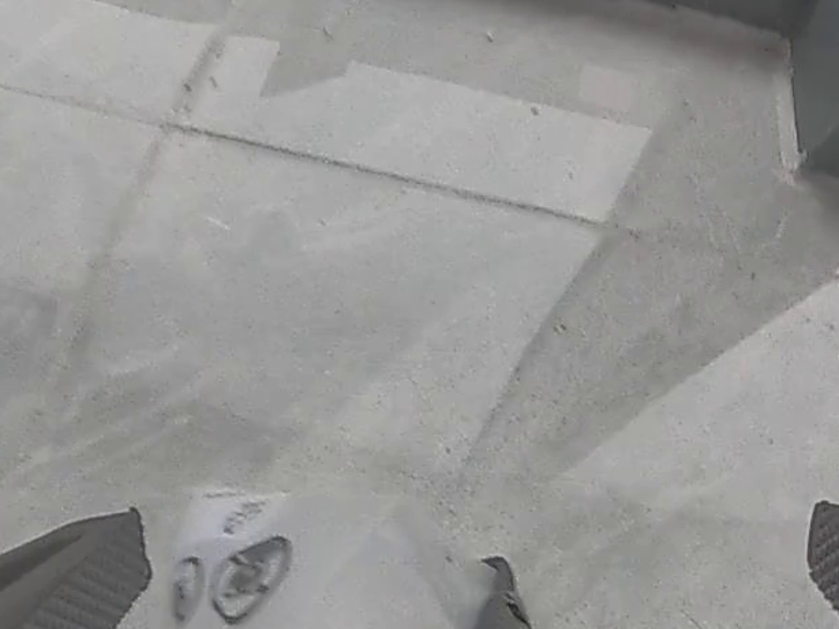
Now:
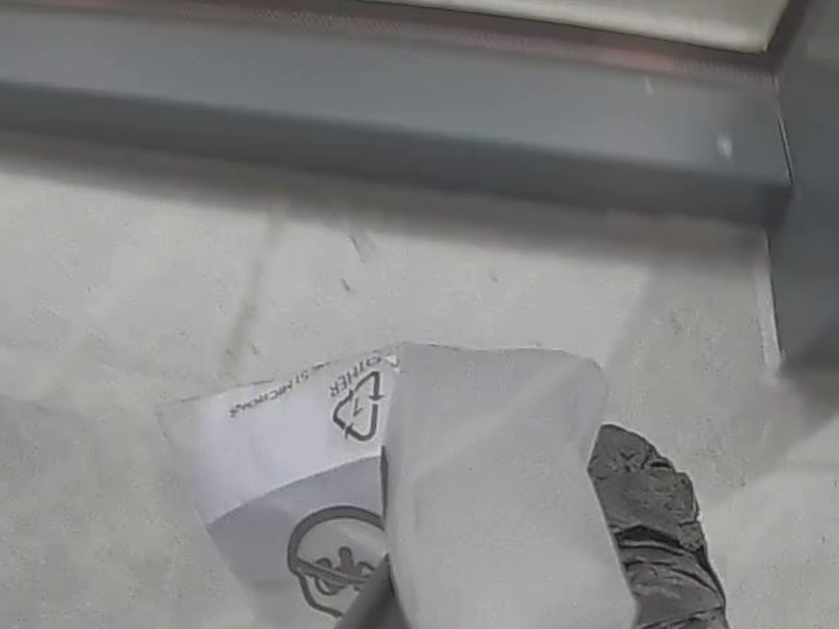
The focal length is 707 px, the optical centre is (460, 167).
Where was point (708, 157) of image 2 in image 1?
out of view
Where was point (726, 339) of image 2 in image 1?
[741, 133]
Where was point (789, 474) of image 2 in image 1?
[804, 276]
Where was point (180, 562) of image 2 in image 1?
[90, 297]
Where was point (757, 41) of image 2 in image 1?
out of view
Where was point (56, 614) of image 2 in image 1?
out of view
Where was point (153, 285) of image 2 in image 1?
[115, 19]
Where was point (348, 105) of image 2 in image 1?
out of view
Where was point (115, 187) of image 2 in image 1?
out of view
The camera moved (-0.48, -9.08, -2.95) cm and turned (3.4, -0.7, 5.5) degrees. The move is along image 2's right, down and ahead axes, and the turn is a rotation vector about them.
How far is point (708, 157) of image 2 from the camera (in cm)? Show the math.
In image 1: out of view, so can't triangulate
Depth ≈ 32.5 cm
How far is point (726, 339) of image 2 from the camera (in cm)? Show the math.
In image 1: (741, 133)
Lens distortion: too large to triangulate
Depth ≈ 31.8 cm
